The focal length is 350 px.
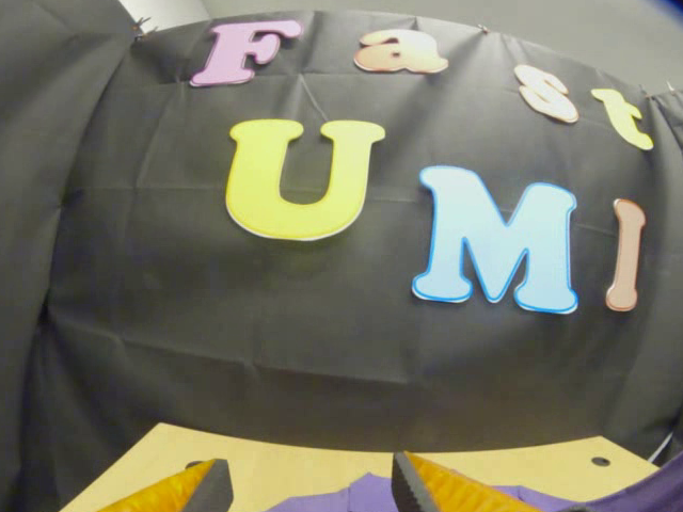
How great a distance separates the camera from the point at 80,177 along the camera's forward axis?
1.307 feet

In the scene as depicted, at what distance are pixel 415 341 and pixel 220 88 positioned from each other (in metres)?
0.465

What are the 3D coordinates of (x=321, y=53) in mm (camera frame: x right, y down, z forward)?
(-20, -348, 428)

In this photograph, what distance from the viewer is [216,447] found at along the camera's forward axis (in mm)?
303

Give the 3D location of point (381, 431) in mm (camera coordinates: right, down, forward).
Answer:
(48, 214, 324)

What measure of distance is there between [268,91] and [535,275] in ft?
1.391

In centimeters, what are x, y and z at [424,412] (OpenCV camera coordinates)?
(9.4, 18.7, 32.5)

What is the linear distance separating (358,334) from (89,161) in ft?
1.596

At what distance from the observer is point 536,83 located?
15.21 inches

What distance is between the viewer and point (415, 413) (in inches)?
12.80

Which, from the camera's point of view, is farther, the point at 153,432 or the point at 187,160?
the point at 187,160

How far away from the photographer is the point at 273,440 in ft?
1.081

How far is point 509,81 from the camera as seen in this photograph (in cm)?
39.2

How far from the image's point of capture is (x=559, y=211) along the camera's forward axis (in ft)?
1.138

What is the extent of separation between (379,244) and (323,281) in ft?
0.239

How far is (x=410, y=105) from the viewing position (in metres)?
0.393

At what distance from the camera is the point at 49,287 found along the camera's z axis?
1.223 ft

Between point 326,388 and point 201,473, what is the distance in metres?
0.246

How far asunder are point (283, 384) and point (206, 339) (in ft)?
0.345
